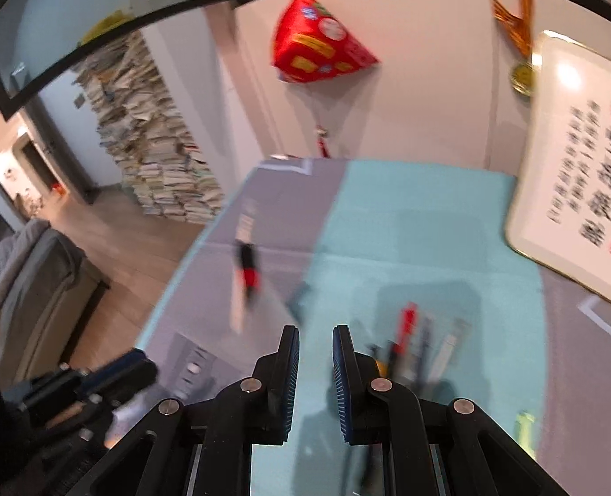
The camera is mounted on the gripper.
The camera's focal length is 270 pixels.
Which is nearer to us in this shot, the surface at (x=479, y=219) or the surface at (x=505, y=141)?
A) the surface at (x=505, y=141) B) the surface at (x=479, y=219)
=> B
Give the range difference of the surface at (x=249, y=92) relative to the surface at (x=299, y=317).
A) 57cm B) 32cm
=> B
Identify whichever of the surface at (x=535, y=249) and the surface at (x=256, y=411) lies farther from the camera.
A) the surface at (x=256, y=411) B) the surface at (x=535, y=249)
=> B
